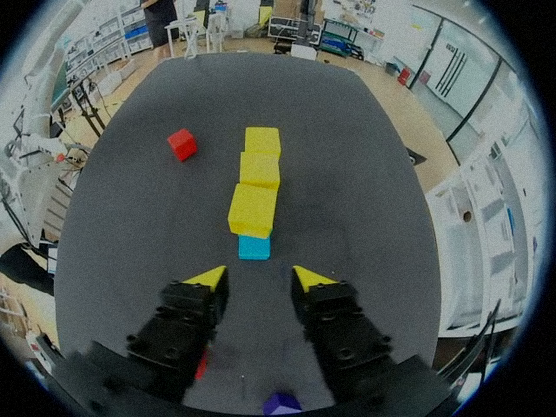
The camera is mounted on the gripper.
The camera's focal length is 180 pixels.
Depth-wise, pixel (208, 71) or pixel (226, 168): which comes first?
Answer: Pixel (226, 168)
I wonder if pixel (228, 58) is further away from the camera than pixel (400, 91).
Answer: No
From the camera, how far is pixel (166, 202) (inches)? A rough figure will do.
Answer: 8 inches
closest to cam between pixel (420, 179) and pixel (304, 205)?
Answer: Pixel (304, 205)
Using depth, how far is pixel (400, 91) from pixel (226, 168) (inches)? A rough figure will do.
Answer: 145 inches
